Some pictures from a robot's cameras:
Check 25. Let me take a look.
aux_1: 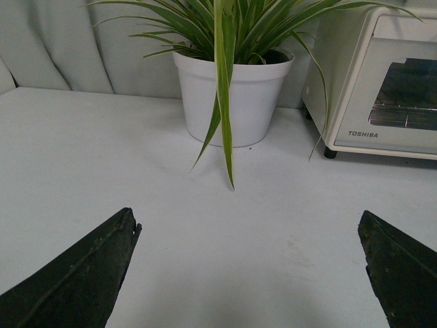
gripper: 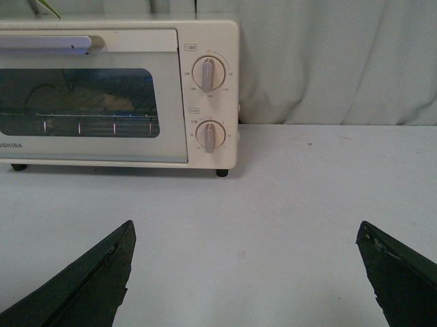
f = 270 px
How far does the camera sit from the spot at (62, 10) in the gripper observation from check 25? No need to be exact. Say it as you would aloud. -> Four hundred fifty-nine millimetres
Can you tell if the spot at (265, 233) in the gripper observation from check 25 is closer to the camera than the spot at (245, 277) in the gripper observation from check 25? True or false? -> False
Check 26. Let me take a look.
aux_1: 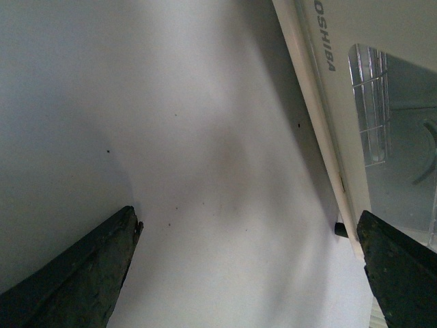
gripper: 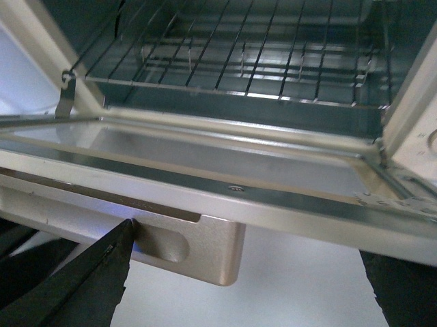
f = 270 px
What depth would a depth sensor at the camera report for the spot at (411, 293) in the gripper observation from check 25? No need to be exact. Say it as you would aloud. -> Seventy-five millimetres
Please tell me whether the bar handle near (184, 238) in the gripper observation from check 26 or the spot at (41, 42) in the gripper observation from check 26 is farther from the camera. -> The spot at (41, 42) in the gripper observation from check 26
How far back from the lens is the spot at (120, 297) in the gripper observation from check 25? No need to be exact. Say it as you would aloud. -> Eighty-eight millimetres
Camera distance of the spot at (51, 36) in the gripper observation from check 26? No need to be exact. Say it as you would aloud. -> Two hundred nineteen millimetres
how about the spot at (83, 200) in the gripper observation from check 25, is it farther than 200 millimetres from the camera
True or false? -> True
